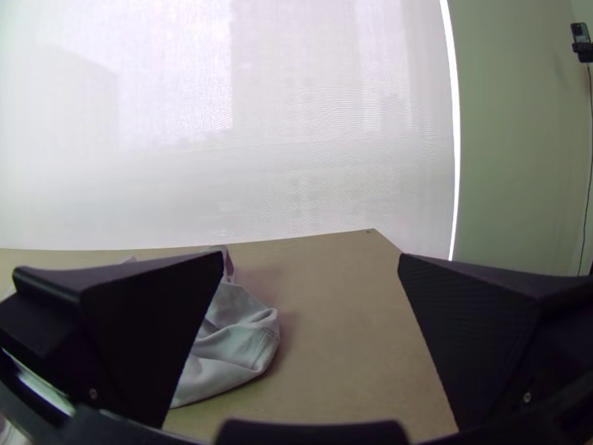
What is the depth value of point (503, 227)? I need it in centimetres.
Approximately 56.3 centimetres.
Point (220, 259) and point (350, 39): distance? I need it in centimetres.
Close to 58.6 centimetres.
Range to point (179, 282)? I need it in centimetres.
It's roughly 7.9 centimetres from the lens.
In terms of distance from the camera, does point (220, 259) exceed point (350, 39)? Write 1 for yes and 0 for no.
0
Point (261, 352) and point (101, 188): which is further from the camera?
point (101, 188)
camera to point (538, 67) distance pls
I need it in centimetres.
Estimated at 37.0 centimetres.
